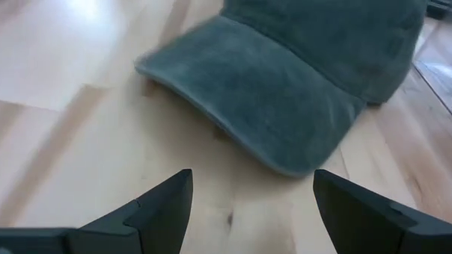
### Give me the side offset to the brim, measured from the fingertips.
right by 0.4in

### The hat: left or right of the hand?
a. right
b. left
a

### How far forward is the brim, measured from the fingertips along where the gripper points?
a. 3.9in
b. 1.4in
c. 6.4in
d. 2.3in
b

### Need the vertical delta between the gripper's pointing axis and the brim in end-effector coordinates.
a. up by 1.1in
b. down by 1.1in
a

### How far should the end effector advance along its axis to be level with the hat?
a. 0.5in
b. 4.6in
c. 1.0in
d. 2.1in
d

